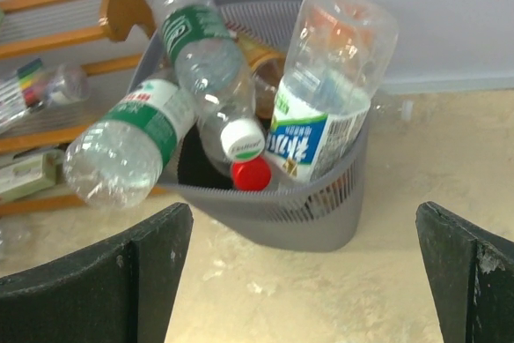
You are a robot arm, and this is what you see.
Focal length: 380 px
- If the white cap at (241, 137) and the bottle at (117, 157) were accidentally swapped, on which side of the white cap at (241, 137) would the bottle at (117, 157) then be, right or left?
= right
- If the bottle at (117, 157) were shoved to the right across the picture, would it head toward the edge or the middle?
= the middle
